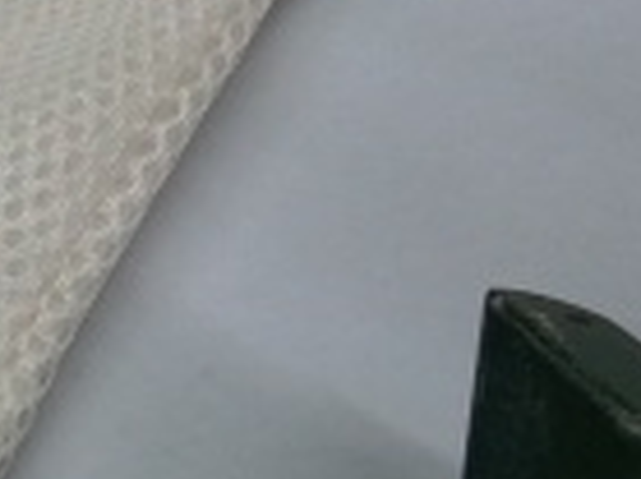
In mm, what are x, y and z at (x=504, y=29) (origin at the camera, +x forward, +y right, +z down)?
(168, 28, -33)

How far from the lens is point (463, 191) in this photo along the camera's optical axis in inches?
5.99

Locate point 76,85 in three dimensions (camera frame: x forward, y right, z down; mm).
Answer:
(132, -33, -20)

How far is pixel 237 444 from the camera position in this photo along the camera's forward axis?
5.20 inches

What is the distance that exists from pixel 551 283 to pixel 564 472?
0.189 ft

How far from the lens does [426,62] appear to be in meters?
0.166

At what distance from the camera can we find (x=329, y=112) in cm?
16.2

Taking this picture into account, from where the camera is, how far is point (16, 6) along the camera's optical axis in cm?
16.8

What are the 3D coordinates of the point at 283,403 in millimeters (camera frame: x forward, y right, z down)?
(135, -5, 22)

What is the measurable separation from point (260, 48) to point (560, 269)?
0.061 m

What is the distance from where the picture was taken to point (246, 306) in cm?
14.4

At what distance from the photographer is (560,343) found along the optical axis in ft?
0.300

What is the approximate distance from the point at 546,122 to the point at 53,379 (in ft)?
0.268

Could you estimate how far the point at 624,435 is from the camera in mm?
79

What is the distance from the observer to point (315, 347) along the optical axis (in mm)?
139
